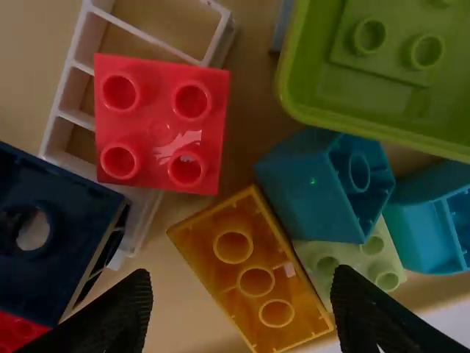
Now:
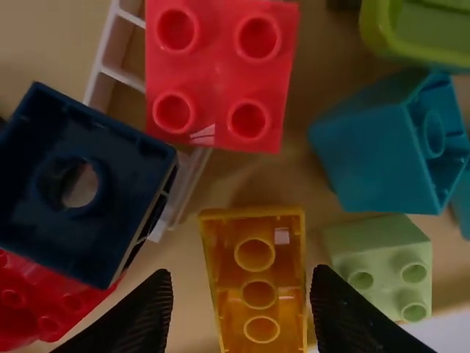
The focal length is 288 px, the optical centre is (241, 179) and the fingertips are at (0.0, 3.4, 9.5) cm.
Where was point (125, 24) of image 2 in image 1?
[81, 74]
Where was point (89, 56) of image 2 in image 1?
[49, 99]
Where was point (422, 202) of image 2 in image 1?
[349, 232]
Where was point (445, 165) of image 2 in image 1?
[370, 197]
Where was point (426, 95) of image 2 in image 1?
[350, 139]
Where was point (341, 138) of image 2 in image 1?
[279, 177]
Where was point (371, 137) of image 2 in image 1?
[302, 177]
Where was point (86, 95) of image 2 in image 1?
[45, 136]
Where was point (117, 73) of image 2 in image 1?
[74, 117]
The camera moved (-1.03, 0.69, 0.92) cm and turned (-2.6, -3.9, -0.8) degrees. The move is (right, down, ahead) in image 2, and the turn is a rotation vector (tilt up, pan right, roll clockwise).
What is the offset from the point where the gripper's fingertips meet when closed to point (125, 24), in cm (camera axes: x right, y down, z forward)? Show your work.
In image 1: (81, 74)
Lens distortion: small
With the camera's turn undone = (81, 74) rotated by (2.6, 3.9, 0.8) degrees = (105, 61)
Shift in y = 61 - 24 = 37 px
Pixels from centre = 61 - 179 = -118 px
Depth = (focal length * move down - pixels from centre * move ahead) / shift = (288 * 0.69 - (-118) * 0.92) / 37 = (198.72 - (-108.56)) / 37 = 307.28 / 37 = 8.3 cm
Right of the camera = (x - centre x) * depth / focal length = (125 - 241) * 8.3 / 288 = -3.3 cm
Down from the camera = (y - centre y) * depth / focal length = (24 - 179) * 8.3 / 288 = -4.5 cm
From the fingertips = (right, down, depth) - fingertips = (-3.3, -4.5, 8.3) - (0.0, 3.4, 9.5) = (-3.3, -7.9, -1.2) cm
Between the fingers? no
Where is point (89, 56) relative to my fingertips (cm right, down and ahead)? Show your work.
In image 1: (49, 99)
Lens distortion: small
With the camera's turn undone = (49, 99) rotated by (2.6, 3.9, 0.8) degrees = (75, 86)
Shift in y = 86 - 56 = 30 px
Pixels from centre = 86 - 179 = -93 px
Depth = (focal length * move down - pixels from centre * move ahead) / shift = (288 * 0.69 - (-93) * 0.92) / 30 = (198.72 - (-85.56)) / 30 = 284.28 / 30 = 9.5 cm
Right of the camera = (x - centre x) * depth / focal length = (89 - 241) * 9.5 / 288 = -5.0 cm
Down from the camera = (y - centre y) * depth / focal length = (56 - 179) * 9.5 / 288 = -4.1 cm
From the fingertips = (right, down, depth) - fingertips = (-5.0, -4.1, 9.5) - (0.0, 3.4, 9.5) = (-5.0, -7.5, 0.0) cm
Between the fingers? no
